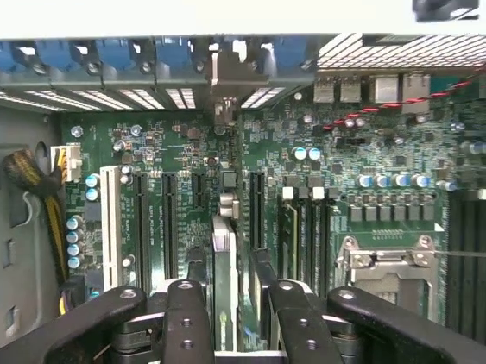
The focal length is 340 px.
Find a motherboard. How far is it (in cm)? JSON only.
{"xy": [322, 191], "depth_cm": 22.4}
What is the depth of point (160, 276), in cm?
24.2
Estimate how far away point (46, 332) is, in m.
0.08
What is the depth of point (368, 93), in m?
0.22
